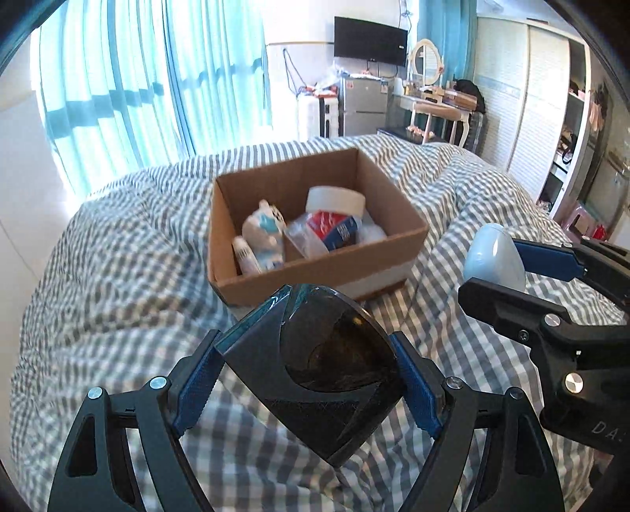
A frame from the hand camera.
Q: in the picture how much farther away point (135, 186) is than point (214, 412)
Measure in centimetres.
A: 35cm
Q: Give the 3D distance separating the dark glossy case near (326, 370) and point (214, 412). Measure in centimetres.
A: 13cm
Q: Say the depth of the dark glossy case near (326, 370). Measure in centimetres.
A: 8cm
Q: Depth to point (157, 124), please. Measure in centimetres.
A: 131cm
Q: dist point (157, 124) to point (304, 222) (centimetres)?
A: 181cm
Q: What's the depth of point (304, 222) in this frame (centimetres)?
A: 29cm
